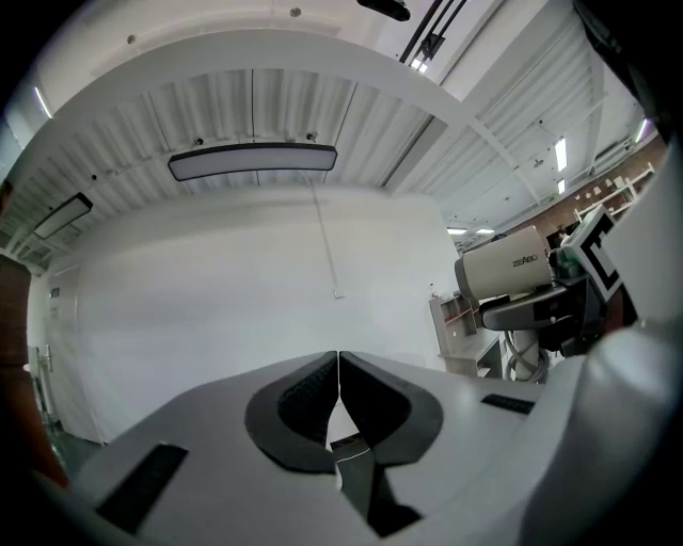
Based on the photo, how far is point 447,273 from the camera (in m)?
1.707

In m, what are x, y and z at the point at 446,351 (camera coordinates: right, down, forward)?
(1.008, 0.756, 1.290)

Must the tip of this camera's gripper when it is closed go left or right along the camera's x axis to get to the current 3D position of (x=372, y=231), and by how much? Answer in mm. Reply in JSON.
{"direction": "right", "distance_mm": 304}

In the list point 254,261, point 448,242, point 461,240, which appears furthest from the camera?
point 461,240

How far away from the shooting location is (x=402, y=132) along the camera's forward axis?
3.885ft

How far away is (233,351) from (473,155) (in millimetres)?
3270

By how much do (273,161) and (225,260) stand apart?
0.780 meters

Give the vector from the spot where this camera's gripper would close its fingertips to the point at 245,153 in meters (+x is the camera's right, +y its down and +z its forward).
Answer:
(-0.566, -0.757, 0.625)

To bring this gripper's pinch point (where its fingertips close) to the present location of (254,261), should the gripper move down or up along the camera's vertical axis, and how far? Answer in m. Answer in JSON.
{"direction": "up", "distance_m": 0.134}

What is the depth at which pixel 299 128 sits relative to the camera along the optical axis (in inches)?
37.95

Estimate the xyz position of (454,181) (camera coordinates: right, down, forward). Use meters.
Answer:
(1.739, -1.403, 1.991)

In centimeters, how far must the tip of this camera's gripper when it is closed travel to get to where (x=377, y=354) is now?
124.4

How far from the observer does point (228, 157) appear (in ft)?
2.339

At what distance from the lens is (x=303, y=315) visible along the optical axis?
111.0 cm

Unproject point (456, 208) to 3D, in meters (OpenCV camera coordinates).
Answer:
(2.371, -1.325, 2.783)

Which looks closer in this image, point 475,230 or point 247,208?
point 247,208

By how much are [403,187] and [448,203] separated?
1527 millimetres

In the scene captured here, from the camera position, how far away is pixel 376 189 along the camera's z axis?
1781mm

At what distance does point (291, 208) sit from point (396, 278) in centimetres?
114.8

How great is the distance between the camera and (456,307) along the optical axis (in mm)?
1510

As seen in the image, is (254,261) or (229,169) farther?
(254,261)

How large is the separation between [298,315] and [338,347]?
374mm

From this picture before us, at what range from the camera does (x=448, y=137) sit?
3.829 ft

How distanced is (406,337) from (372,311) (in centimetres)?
39.0

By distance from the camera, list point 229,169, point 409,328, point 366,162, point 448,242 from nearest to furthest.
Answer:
point 229,169 < point 409,328 < point 366,162 < point 448,242

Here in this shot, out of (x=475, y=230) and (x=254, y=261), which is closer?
(x=254, y=261)

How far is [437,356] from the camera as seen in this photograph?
1.317m
